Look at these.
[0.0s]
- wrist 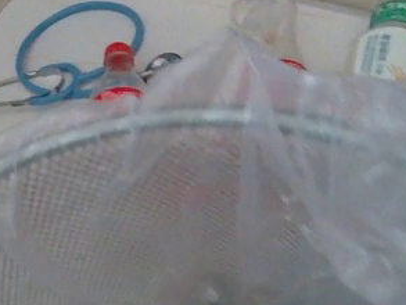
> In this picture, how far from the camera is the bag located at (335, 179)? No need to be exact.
16 cm
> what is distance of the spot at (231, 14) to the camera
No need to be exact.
61 cm
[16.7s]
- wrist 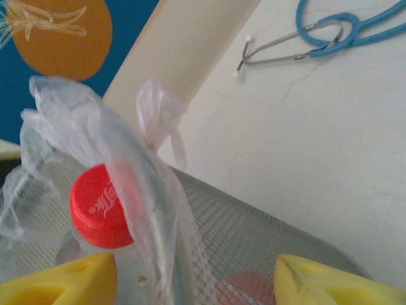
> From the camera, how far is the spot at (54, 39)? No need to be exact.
47 cm
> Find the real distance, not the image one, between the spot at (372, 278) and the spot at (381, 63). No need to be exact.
24 cm
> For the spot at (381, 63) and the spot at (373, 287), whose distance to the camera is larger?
the spot at (381, 63)
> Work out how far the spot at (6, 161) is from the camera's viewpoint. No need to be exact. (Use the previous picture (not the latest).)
18 cm
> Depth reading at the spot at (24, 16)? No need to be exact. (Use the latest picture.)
44 cm
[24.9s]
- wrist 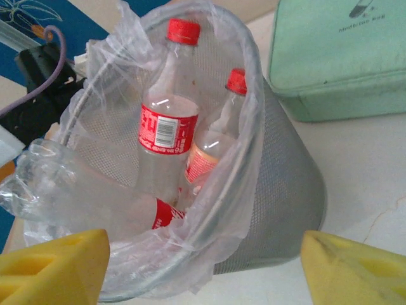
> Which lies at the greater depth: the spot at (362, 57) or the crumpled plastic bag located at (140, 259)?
the spot at (362, 57)
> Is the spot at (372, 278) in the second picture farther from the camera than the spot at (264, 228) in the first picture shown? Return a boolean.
true
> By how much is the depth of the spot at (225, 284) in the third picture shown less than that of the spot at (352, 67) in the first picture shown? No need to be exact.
7 cm
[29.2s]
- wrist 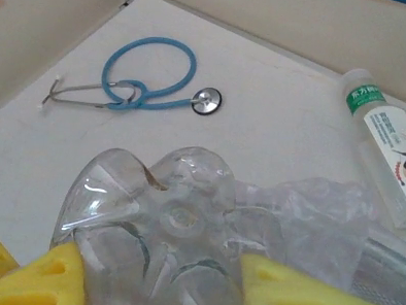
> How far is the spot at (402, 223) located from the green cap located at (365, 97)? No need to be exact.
15 cm
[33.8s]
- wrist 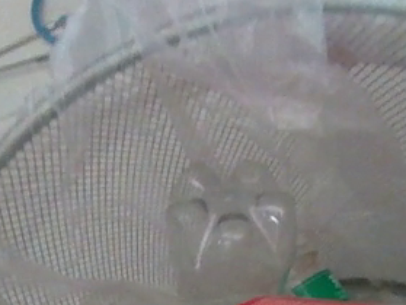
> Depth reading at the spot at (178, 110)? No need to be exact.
23 cm
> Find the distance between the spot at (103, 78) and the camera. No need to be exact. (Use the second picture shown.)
54 cm
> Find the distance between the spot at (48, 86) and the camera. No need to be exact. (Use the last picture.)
22 cm
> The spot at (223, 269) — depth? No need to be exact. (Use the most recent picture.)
24 cm
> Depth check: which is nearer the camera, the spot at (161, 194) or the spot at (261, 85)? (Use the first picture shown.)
the spot at (261, 85)
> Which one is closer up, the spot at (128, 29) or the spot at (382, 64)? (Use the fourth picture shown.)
the spot at (382, 64)
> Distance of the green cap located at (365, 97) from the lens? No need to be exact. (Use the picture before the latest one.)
50 cm
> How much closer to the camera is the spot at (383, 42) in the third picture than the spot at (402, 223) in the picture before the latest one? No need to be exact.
15 cm
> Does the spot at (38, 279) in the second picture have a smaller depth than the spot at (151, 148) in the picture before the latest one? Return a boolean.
true
